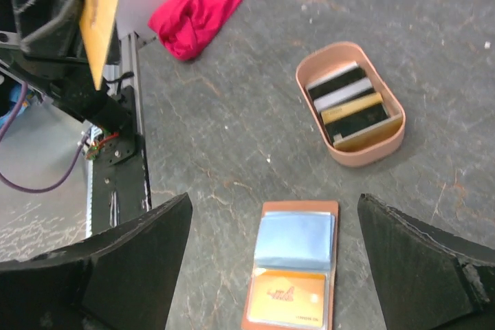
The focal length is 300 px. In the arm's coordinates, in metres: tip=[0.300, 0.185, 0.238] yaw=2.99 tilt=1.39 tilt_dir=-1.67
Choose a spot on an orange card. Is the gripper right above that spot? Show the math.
Orange card: pixel (287, 302)
Where the gripper would land: (340, 270)
Offset right in the picture ≈ -0.061 m
Offset up in the picture ≈ -0.033 m
Picture right, in the arm's axes = (cos(yaw), sin(yaw)) = (cos(2.99), sin(2.99)) = (-0.989, 0.151)
Picture up, in the arm's axes = (-sin(yaw), cos(yaw)) = (-0.151, -0.989)
Move = offset right × picture right + offset up × picture up = -0.061 × (-0.989, 0.151) + (-0.033) × (-0.151, -0.989) = (0.065, 0.023) m
Goal = tip + move = (0.300, 0.185) + (0.065, 0.023) = (0.365, 0.208) m
Distance to move = √(0.065² + 0.023²) = 0.069 m
Lined up (within 0.02 m)? 0.069 ≥ 0.02, so no
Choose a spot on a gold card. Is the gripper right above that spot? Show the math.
Gold card: pixel (99, 13)
Where the gripper would land: (340, 270)
Offset right in the picture ≈ -0.059 m
Offset up in the picture ≈ 0.070 m
Picture right, in the arm's axes = (cos(yaw), sin(yaw)) = (cos(2.99), sin(2.99)) = (-0.989, 0.151)
Picture up, in the arm's axes = (-sin(yaw), cos(yaw)) = (-0.151, -0.989)
Move = offset right × picture right + offset up × picture up = -0.059 × (-0.989, 0.151) + 0.070 × (-0.151, -0.989) = (0.048, -0.078) m
Goal = tip + move = (0.300, 0.185) + (0.048, -0.078) = (0.348, 0.107) m
Distance to move = √(0.048² + (-0.078)²) = 0.092 m
Lined up (within 0.02 m)? 0.092 ≥ 0.02, so no
